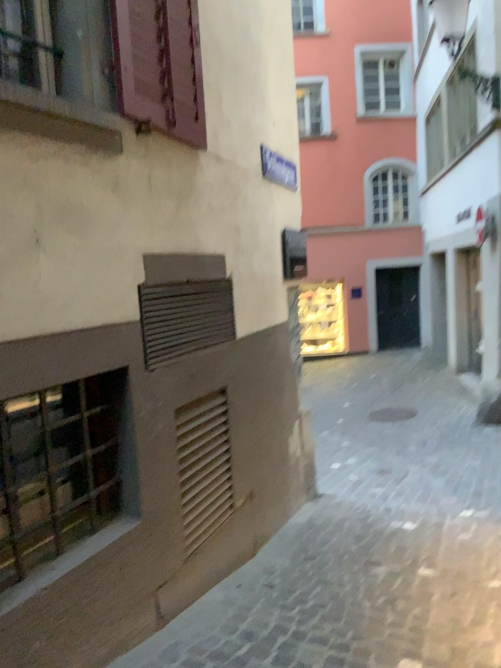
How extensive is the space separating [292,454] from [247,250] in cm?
164

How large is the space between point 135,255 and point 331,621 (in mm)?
1884

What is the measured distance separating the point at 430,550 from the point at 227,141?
2784 mm

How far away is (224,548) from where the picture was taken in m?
3.04

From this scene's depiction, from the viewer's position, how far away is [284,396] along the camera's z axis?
4023mm

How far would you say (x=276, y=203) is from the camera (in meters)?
4.05

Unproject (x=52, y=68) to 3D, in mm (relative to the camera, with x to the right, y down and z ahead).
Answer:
(-795, -1044, 2234)

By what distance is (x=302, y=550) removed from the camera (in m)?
3.39

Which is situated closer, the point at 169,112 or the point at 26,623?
the point at 26,623

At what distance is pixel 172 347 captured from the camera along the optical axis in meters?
2.64

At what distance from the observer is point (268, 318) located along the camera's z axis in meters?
3.81

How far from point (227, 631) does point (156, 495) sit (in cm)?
67

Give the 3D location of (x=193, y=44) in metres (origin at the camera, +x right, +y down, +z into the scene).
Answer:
(-0.28, -1.41, 2.76)

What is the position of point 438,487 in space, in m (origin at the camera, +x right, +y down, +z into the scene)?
(1.60, 1.36, 4.68)

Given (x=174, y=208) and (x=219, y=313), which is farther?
(x=219, y=313)

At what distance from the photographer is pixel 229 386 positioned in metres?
3.15

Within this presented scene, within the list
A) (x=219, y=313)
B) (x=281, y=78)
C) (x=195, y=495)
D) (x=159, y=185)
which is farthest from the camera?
(x=281, y=78)

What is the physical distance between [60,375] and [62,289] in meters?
0.31

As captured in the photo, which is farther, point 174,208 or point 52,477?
point 174,208

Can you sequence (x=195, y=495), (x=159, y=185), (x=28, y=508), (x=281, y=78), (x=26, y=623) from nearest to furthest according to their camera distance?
1. (x=26, y=623)
2. (x=28, y=508)
3. (x=159, y=185)
4. (x=195, y=495)
5. (x=281, y=78)

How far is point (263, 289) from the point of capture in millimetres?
3746

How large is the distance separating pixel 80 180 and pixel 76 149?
116 millimetres

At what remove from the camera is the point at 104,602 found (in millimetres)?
2172
